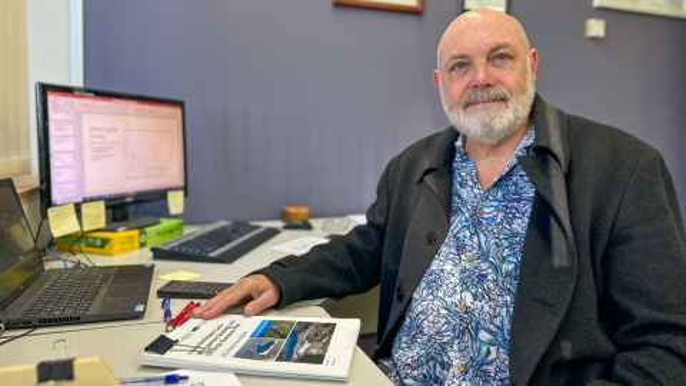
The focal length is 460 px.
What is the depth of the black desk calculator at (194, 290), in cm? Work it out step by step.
Opposite edges: (156, 295), (233, 284)
Actual span across the view ≈ 17.1 cm
Span in pixels = √((233 − 156)² + (295 − 284)²) = 78 px
Depth = focal length × actual span / span in pixels = 460 × 17.1 / 78 = 100.8 cm
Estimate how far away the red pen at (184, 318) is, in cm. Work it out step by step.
Opposite edges: (197, 302), (168, 331)
Actual span across the view ≈ 7.6 cm
Span in pixels = √((197 − 168)² + (331 − 302)²) = 41 px
Depth = focal length × actual span / span in pixels = 460 × 7.6 / 41 = 85.3 cm
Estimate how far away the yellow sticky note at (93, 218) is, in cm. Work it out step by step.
Opposite edges: (93, 201), (93, 230)
Actual span across the view ≈ 8.6 cm
Span in pixels = 230 − 201 = 29 px
Depth = focal length × actual span / span in pixels = 460 × 8.6 / 29 = 136.4 cm
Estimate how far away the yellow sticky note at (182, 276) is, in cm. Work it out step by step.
Opposite edges: (156, 276), (202, 275)
Actual span across the view ≈ 11.7 cm
Span in pixels = √((202 − 156)² + (276 − 275)²) = 46 px
Depth = focal length × actual span / span in pixels = 460 × 11.7 / 46 = 117.0 cm
